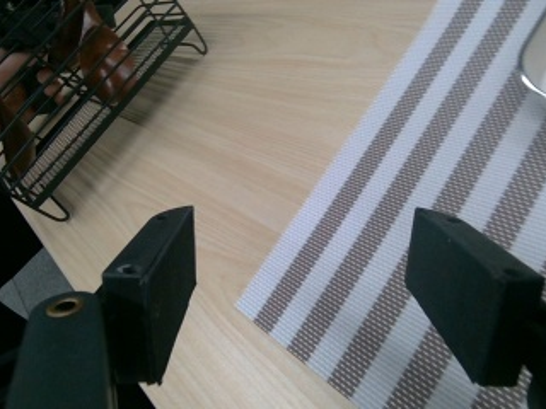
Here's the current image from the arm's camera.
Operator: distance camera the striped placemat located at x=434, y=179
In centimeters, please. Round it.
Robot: I'd estimate 17 centimeters.
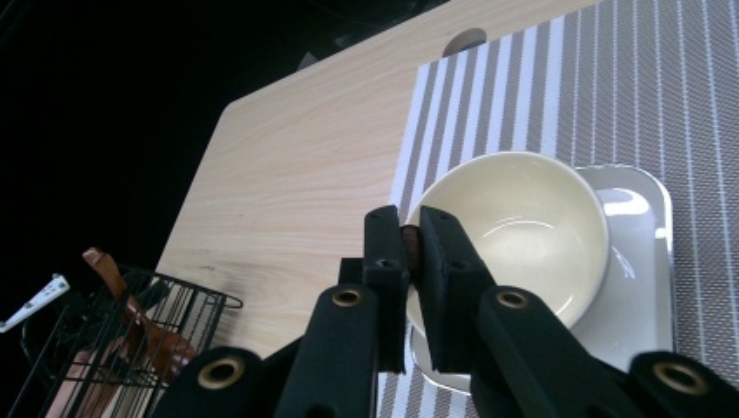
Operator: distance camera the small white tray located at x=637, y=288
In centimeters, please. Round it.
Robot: I'd estimate 21 centimeters.
